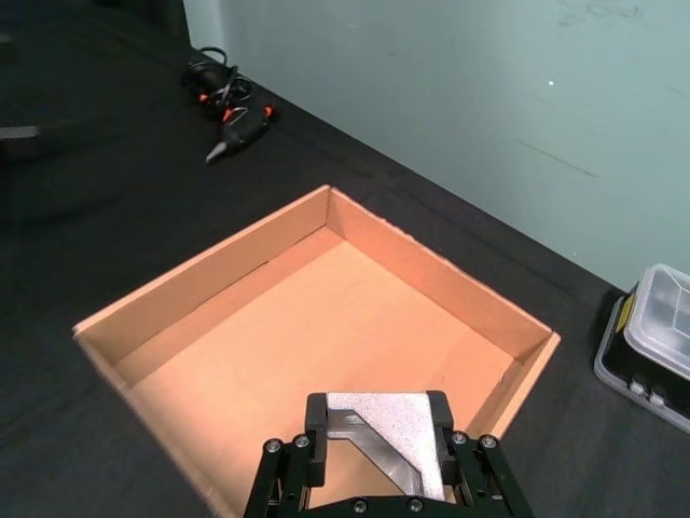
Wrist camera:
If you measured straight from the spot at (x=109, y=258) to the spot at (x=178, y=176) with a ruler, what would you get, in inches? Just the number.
4.3
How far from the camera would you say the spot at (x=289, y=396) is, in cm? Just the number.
25.3
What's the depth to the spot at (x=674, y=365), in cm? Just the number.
25.3
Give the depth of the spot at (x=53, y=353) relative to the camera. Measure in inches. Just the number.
10.0
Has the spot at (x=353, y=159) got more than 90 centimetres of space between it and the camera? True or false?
False.
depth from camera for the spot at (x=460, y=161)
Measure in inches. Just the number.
28.3
